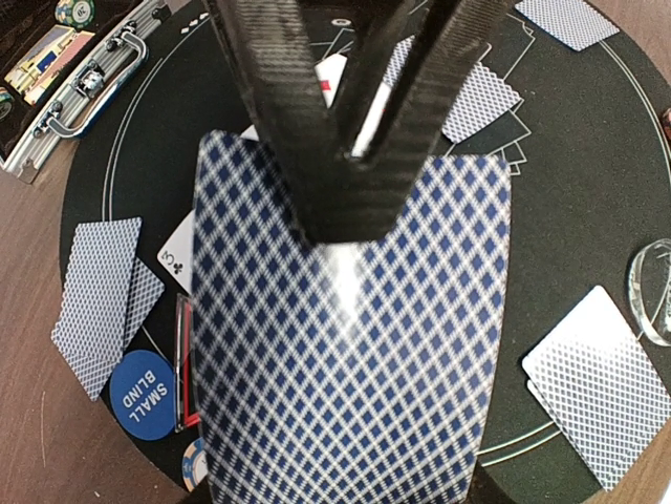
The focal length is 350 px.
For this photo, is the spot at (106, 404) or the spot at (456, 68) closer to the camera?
spot at (456, 68)
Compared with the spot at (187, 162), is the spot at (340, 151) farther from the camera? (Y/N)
N.
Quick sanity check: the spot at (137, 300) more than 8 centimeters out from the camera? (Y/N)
Y.
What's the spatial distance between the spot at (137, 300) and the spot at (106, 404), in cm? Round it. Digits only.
6
